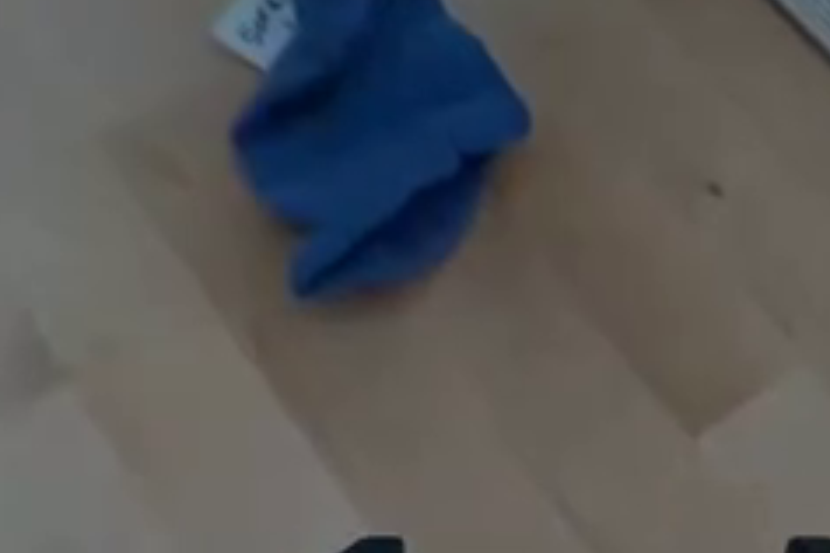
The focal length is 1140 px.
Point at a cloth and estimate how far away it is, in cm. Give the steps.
Pixel: (383, 117)
Opposite edges: (267, 72), (517, 140)
Size in pixels = sqrt((517 - 267)^2 + (140 - 72)^2) = 259 px
Real size: about 7.4 cm
Depth = focal length * real size / size in pixels = 1140 * 7.4 / 259 = 32.6 cm
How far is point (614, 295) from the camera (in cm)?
33.1
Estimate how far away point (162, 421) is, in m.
0.303
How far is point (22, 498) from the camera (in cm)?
29.1
